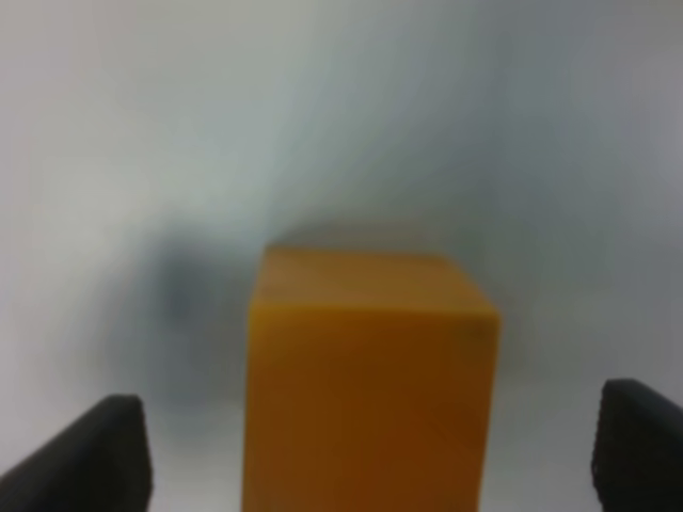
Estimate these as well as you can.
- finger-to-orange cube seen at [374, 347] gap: 0.9 inches
